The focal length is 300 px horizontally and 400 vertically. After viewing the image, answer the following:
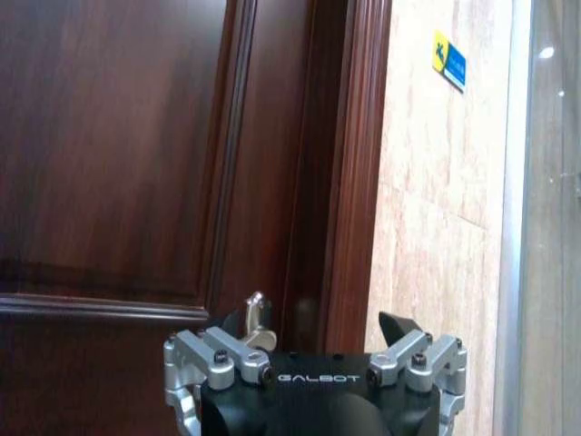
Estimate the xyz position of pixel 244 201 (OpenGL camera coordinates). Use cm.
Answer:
(-8.0, 2.2, -45.6)

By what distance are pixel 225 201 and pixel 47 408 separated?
0.270 meters

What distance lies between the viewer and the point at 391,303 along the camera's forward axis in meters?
0.492

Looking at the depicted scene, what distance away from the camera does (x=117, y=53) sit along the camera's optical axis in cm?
36.5

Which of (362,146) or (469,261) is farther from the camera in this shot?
(469,261)

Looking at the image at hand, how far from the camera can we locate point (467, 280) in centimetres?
62.8

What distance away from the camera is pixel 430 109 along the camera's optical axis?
56.8 cm

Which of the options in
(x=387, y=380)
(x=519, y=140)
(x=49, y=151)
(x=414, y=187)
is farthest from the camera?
(x=519, y=140)

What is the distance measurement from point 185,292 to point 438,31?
1.949 ft

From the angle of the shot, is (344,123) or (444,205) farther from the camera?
(444,205)

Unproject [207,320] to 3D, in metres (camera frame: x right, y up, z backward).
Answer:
(-0.126, -0.106, -0.415)

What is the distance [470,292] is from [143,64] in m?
0.684

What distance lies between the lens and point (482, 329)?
66.2 centimetres

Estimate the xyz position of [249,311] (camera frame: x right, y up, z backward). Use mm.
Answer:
(-72, -104, -448)

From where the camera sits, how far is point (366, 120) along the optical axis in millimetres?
449

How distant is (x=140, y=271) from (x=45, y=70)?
0.647ft

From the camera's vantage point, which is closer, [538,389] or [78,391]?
[78,391]

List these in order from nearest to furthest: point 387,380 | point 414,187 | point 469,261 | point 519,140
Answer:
point 387,380 → point 414,187 → point 469,261 → point 519,140

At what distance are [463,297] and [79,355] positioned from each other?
2.180ft

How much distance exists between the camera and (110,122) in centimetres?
35.9

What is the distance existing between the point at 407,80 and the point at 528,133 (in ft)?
1.441

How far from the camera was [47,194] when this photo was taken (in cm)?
32.5

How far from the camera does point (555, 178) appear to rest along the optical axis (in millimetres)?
699
